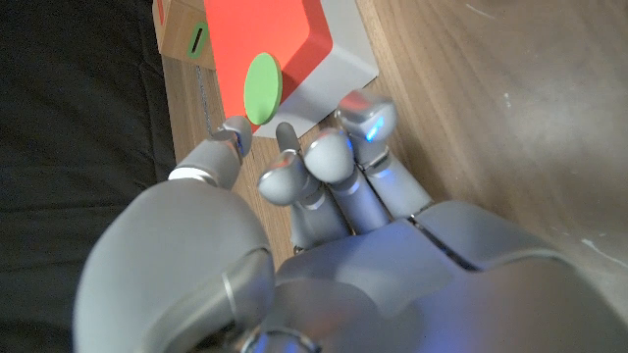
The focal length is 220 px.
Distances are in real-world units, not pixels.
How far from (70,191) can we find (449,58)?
72.8 cm

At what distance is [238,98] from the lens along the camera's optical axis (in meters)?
0.184

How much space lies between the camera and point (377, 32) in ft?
0.578

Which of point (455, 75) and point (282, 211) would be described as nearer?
point (455, 75)

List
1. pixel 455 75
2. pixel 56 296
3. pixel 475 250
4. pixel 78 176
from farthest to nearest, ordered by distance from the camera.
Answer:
pixel 78 176 → pixel 56 296 → pixel 455 75 → pixel 475 250

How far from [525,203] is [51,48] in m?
0.919

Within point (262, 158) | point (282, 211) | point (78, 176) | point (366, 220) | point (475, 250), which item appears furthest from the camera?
point (78, 176)

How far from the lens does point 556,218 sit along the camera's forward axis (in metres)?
0.112

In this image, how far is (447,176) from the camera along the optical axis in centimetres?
14.5

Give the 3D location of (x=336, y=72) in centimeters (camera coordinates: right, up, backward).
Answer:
(2.0, 7.4, -15.9)

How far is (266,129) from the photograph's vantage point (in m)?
0.205

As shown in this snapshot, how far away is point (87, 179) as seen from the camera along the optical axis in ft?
1.693

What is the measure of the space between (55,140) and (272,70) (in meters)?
0.663

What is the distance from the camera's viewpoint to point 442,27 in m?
0.144

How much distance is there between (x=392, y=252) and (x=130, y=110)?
2.559ft

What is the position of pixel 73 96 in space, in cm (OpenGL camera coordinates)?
(-58.4, 19.5, -54.0)

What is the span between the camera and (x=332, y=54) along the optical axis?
0.468 ft

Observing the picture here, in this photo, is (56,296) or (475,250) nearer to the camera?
(475,250)

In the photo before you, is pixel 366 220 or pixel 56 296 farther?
pixel 56 296

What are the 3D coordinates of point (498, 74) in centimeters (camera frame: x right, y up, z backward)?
(10.9, 5.7, -12.5)

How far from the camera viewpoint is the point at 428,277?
2.33 inches

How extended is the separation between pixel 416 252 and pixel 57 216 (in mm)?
706
